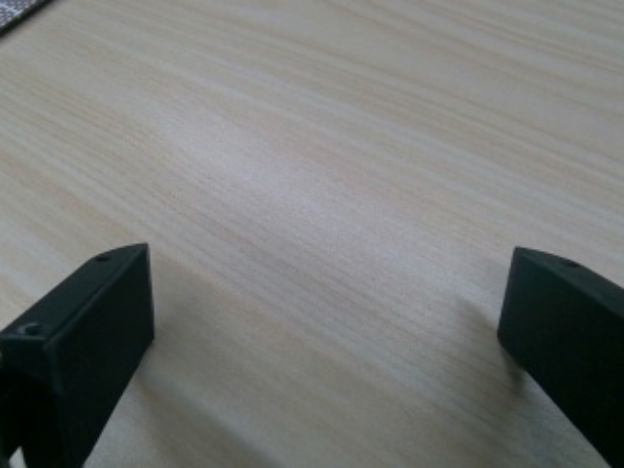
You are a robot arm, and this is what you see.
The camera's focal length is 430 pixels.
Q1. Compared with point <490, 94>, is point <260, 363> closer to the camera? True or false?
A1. True

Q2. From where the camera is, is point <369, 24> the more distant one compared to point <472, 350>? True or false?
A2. True

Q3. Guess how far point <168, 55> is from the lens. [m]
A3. Its depth is about 0.144 m.

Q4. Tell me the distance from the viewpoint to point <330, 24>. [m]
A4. That's 0.156 m.

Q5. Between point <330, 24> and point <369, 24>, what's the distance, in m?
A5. Roughly 0.014 m in a straight line.

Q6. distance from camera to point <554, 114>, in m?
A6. About 0.140 m from the camera.

